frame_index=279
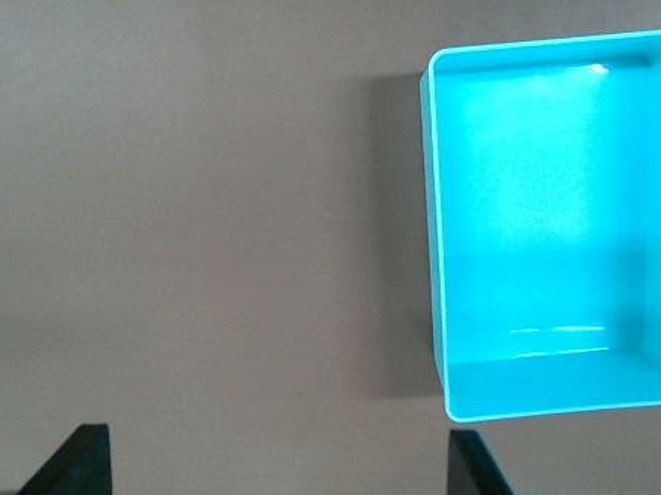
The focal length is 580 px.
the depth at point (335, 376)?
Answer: 0.611 m
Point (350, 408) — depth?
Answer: 0.618 m
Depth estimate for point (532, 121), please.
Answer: 0.556 m
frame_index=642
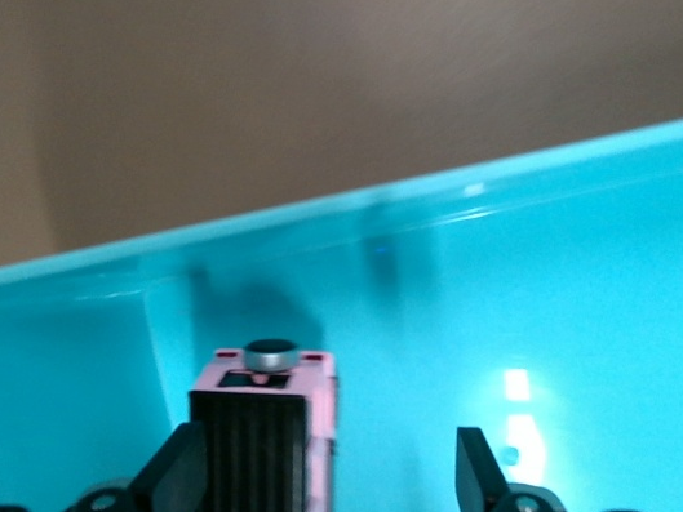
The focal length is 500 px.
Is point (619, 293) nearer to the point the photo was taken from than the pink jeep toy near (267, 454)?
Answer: no
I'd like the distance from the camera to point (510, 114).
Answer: 0.208 m
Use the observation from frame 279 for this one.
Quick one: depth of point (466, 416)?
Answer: 0.514 m
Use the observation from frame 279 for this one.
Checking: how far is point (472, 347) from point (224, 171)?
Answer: 0.311 m
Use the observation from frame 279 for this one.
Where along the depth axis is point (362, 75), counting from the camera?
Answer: 0.546 m
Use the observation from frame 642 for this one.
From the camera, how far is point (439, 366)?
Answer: 0.214 m
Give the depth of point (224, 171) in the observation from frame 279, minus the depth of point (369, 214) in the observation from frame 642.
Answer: 0.411 m
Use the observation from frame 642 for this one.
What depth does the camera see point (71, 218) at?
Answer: 0.230 m
